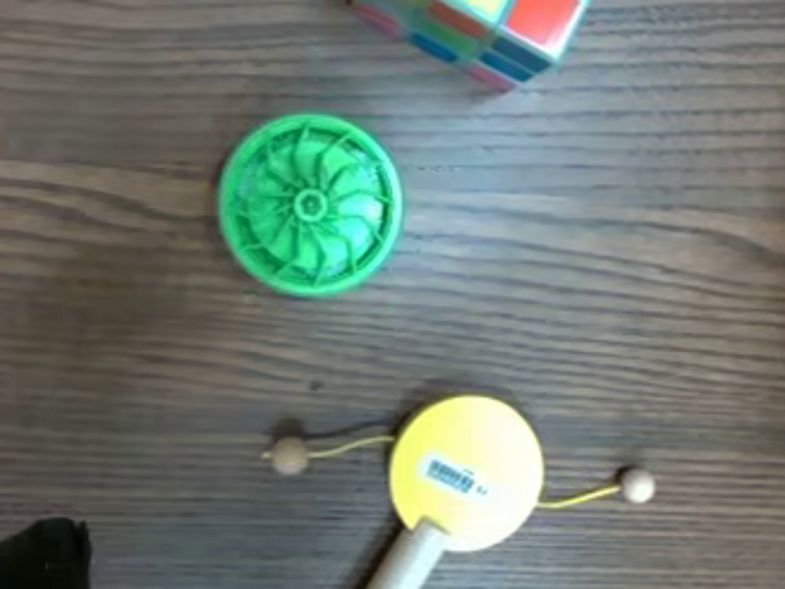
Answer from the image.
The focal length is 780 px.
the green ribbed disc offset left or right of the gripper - left by 4.4 cm
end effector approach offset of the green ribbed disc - 13.3 cm
